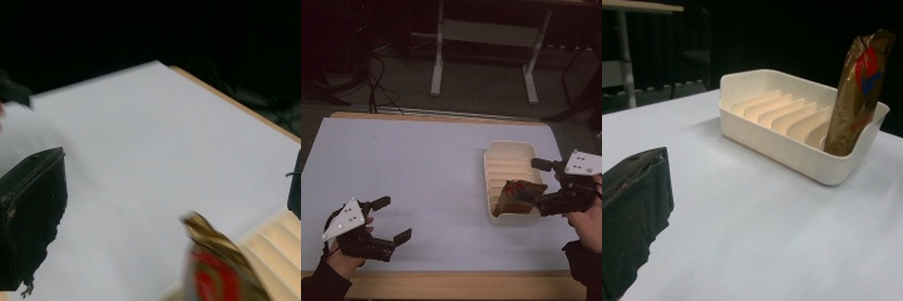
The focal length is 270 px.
<question>If you measured from the camera, how much farther would the tray near <761, 134> be than the brown packet near <858, 90>, in centimeters?</question>
<answer>7.9 cm, approximately.</answer>
<question>distance camera the surface at <881, 64>
Report lengths in centimeters.</question>
<answer>That's 30.2 cm.</answer>
<question>If I'm looking through this camera, how far away is the surface at <708, 261>, in centimeters?</question>
<answer>I'd estimate 24.0 cm.</answer>
